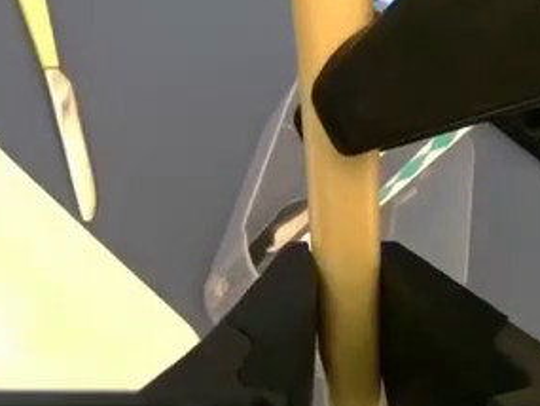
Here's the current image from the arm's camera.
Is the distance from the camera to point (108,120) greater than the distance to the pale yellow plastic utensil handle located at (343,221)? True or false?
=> true
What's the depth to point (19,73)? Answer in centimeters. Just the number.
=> 38.5
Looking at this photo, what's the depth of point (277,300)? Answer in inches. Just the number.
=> 3.2
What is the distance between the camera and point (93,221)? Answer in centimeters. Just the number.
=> 36.5
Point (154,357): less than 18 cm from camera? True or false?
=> false
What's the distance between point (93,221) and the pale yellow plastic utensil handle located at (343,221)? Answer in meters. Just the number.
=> 0.295
